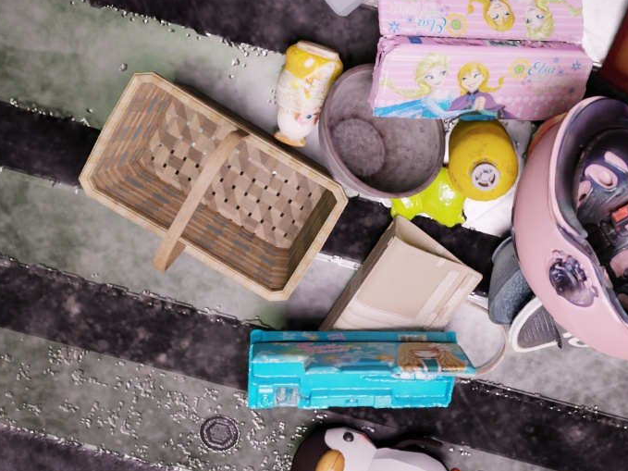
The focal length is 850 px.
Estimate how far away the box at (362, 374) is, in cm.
90.4
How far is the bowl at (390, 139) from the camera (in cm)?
89.6
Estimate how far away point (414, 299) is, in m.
0.936
